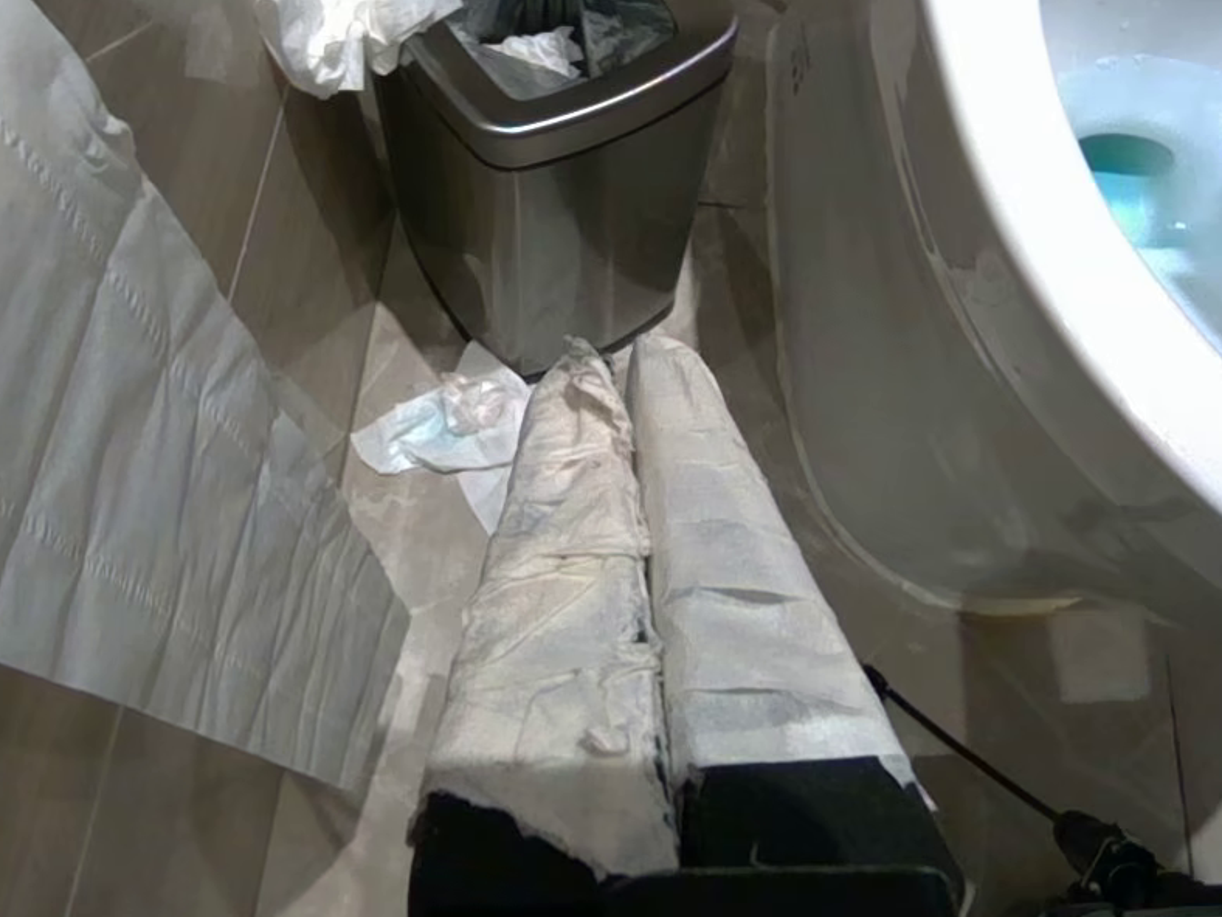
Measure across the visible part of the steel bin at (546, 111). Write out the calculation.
Actual size ≈ 22.0 cm
Opposite edges: (373, 127), (723, 95)
Size in the image = √((723 - 373)² + (127 - 95)²) = 351 px
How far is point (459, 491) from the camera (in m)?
0.780
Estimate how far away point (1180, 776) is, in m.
0.687
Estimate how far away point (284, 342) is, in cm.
62.7
